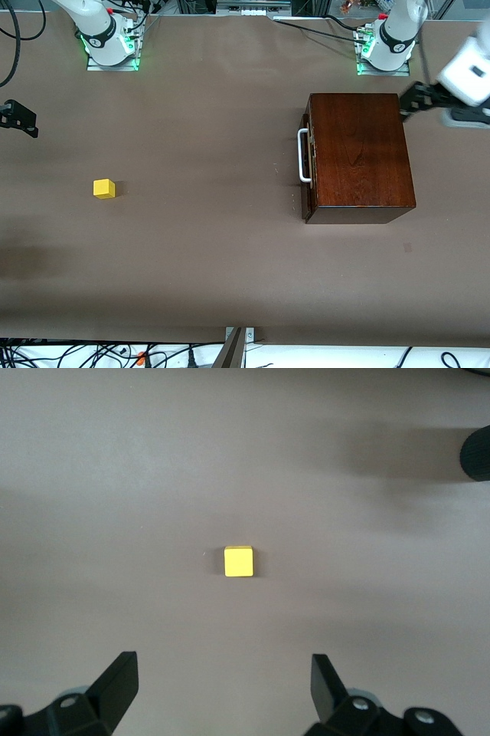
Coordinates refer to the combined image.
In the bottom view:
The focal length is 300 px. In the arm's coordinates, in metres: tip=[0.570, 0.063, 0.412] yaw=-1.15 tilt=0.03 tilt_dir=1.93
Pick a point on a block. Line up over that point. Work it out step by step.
Block: at (238, 561)
Spot straight below the gripper: (245, 563)
Error right in the picture ≈ -0.011 m
Error up in the picture ≈ 0.004 m
Picture right, in the arm's axes = (cos(yaw), sin(yaw)) = (cos(-1.15), sin(-1.15)) = (0.408, -0.913)
Picture up, in the arm's axes = (-sin(yaw), cos(yaw)) = (0.913, 0.408)
Move = error right · picture right + error up · picture up = -0.011 · (0.408, -0.913) + 0.004 · (0.913, 0.408) = (-0.001, 0.012) m
New position = tip + move = (0.570, 0.063) + (-0.001, 0.012) = (0.569, 0.075) m
Length of the move = √((-0.001)² + 0.012²) = 0.012 m
Lined up before the move (within 0.02 m)? 0.012 < 0.02, so yes
